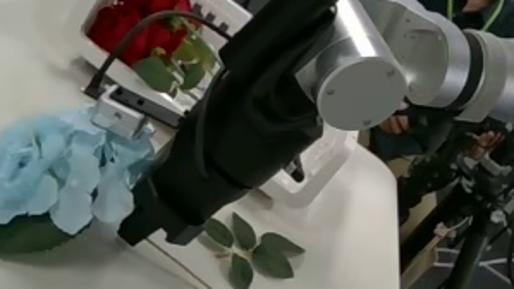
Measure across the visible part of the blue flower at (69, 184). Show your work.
Real size ~ 9.6 cm
Opposite edges: (56, 116), (78, 231)
Apparent size = sqrt((78 - 56)**2 + (231 - 116)**2) = 117 px
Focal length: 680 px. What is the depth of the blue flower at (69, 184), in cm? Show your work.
Depth = focal length * real size / apparent size = 680 * 9.6 / 117 = 55.8 cm
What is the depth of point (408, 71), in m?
0.524
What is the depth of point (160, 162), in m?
0.544
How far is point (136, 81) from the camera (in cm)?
79.0
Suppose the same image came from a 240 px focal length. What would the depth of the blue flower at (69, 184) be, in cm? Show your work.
Depth = focal length * real size / apparent size = 240 * 9.6 / 117 = 19.7 cm
